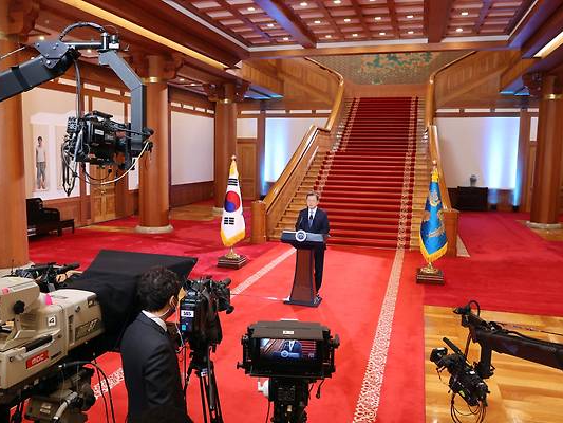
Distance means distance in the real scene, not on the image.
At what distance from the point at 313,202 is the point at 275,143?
504 inches

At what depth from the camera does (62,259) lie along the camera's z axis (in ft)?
28.0

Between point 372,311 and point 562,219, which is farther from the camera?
point 562,219

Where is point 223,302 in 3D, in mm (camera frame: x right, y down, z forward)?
(-332, 521, 2944)

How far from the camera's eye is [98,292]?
264cm

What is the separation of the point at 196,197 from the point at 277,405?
1640 centimetres

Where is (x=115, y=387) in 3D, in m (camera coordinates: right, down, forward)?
(-1.33, 1.41, 4.11)

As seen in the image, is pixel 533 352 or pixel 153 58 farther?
pixel 153 58

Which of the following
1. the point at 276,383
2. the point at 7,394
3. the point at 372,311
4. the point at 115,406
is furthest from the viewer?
the point at 372,311

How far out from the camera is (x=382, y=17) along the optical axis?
1047 cm

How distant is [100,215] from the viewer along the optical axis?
13253 mm

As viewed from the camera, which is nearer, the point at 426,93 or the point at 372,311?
the point at 372,311

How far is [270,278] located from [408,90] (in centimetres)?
1281

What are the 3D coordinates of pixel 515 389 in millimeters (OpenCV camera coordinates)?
(1887, 1433, 4214)

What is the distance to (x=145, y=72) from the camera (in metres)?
11.1

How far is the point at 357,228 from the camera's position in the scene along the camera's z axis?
10767mm

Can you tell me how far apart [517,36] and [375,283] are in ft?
21.7

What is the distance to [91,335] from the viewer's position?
8.45ft

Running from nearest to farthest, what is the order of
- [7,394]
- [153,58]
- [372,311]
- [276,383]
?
[7,394]
[276,383]
[372,311]
[153,58]

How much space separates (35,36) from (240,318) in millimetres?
7280

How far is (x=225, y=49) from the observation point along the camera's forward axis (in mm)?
12214

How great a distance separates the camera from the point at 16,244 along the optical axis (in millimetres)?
7187

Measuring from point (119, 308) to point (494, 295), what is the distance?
5.78m
